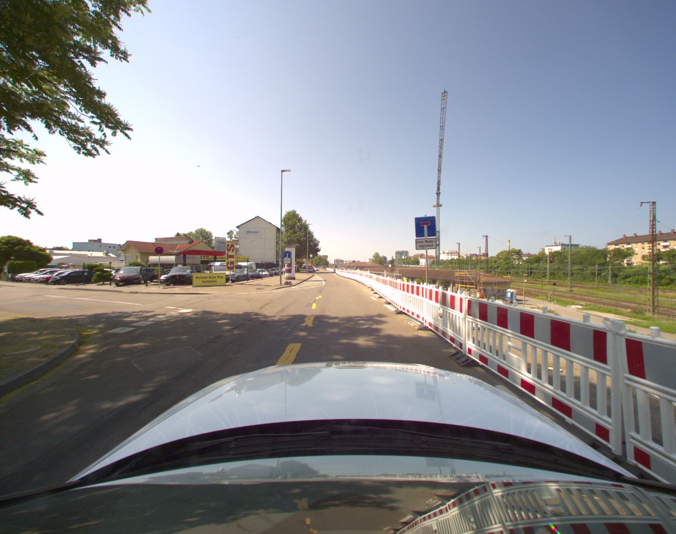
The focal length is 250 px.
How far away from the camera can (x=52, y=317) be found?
8273 mm

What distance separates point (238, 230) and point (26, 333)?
67290mm

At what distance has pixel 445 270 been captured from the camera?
2434 inches

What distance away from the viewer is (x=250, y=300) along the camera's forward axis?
12.2 m

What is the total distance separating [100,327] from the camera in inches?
266

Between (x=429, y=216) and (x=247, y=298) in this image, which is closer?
(x=429, y=216)

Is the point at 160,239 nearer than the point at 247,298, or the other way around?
the point at 247,298

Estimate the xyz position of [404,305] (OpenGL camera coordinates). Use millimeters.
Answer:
(1906, -1229, -7776)

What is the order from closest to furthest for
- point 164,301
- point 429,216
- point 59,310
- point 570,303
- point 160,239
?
point 429,216
point 59,310
point 164,301
point 570,303
point 160,239

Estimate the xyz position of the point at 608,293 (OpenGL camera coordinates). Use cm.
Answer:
(7066, -748, -6722)

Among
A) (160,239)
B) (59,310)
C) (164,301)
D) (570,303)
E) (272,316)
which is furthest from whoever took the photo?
(160,239)

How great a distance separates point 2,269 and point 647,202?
88634 mm

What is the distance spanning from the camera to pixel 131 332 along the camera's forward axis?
619cm

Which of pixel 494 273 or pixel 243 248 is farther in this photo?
pixel 243 248

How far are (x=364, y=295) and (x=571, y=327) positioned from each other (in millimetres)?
17977

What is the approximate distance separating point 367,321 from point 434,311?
201 centimetres

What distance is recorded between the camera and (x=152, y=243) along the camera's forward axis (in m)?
52.7

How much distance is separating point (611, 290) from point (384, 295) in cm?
9711

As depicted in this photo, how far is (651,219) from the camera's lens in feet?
107

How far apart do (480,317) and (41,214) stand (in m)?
12.4

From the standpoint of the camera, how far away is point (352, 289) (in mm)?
18149

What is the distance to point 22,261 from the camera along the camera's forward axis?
35872 millimetres

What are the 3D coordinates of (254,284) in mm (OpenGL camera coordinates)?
(-7645, -1615, -21895)
